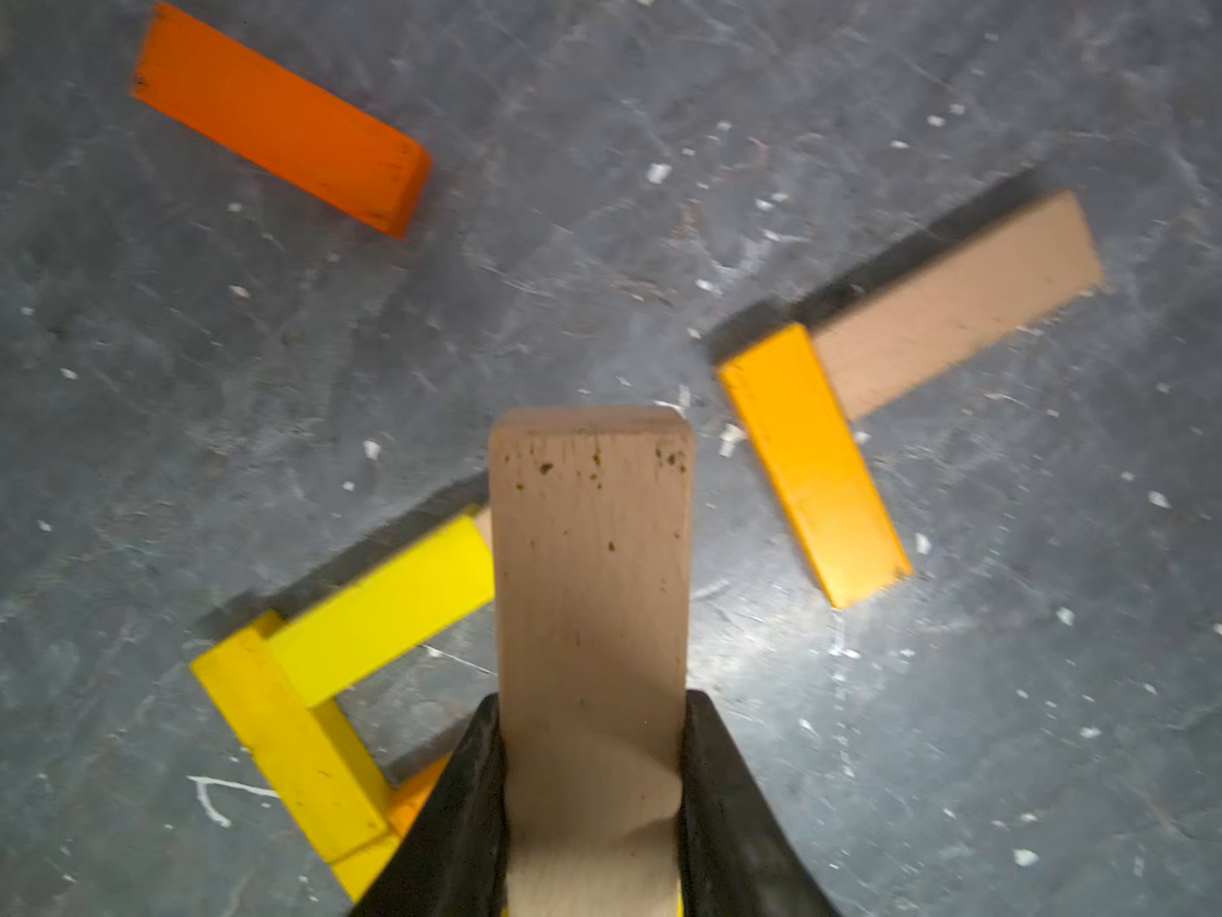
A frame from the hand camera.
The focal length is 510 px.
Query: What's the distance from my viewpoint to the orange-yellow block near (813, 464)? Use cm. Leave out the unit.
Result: 16.9
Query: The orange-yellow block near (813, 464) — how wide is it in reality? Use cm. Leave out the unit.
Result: 3.0
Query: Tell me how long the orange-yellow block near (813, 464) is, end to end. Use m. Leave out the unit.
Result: 0.090
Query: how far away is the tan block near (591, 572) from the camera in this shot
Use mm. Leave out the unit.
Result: 73
